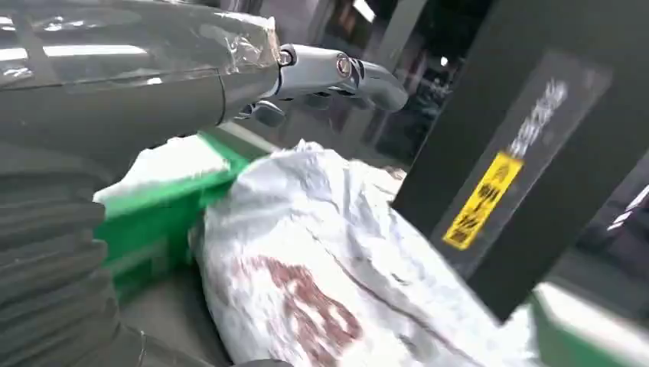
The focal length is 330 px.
From where this photo was taken, how far away is the point at (494, 205) (millimetres)?
=> Approximately 256 millimeters.
420 millimeters: is the point at (546, 258) farther than that from the camera? Answer yes or no.
=> No.
Work out how far the point at (503, 151) is from the camera's viewpoint. [millimetres]
=> Approximately 251 millimeters.
Between the point at (506, 230) and the point at (493, 142), how far is it (millimetres)?
=> Approximately 69 millimeters.
